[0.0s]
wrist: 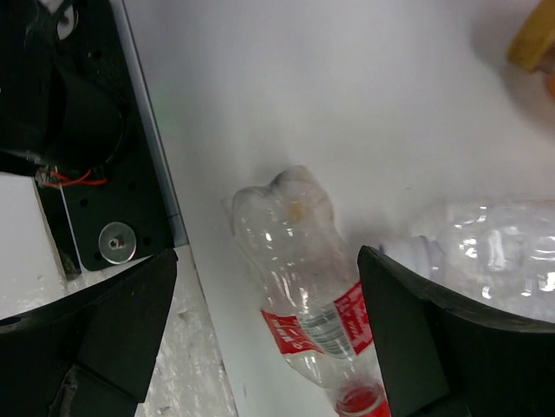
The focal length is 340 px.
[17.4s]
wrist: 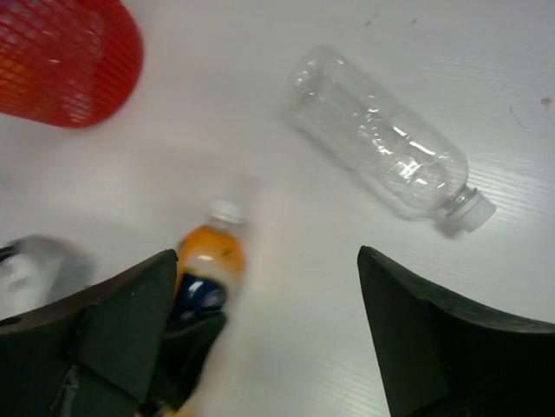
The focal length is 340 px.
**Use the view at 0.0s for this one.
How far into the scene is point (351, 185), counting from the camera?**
That's 23 centimeters.

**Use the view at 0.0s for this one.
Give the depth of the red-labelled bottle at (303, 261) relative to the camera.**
I'd estimate 17 centimeters.

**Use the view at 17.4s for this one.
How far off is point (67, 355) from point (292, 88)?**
That's roughly 35 centimeters.

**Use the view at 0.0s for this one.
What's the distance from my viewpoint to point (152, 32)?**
25 centimeters, roughly.

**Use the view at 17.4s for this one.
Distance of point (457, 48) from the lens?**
About 34 centimeters from the camera.

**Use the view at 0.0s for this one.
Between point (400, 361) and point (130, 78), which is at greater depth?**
Point (130, 78) is the farther one.

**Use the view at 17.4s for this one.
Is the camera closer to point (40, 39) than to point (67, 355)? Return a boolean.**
False

